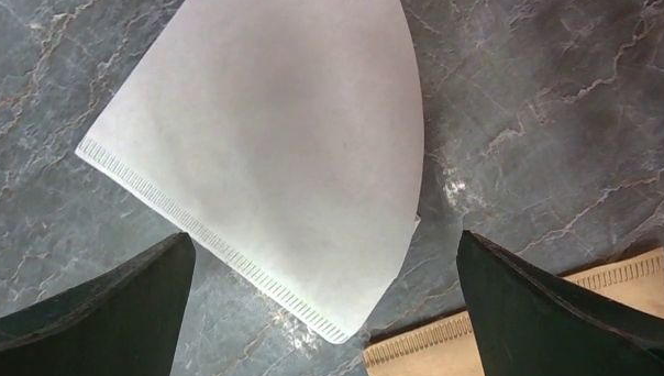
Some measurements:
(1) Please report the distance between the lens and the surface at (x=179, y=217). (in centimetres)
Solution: approximately 16.6 cm
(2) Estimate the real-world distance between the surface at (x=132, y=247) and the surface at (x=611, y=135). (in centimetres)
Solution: approximately 17.2 cm
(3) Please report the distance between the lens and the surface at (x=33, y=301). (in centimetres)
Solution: approximately 17.4 cm
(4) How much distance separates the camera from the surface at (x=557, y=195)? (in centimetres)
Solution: approximately 16.6 cm
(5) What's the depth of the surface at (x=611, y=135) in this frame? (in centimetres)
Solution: approximately 16.1 cm
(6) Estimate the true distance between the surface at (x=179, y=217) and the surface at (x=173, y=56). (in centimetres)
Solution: approximately 5.4 cm
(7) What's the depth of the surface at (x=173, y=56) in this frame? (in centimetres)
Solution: approximately 15.2 cm
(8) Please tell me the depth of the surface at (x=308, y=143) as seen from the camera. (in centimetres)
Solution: approximately 16.1 cm
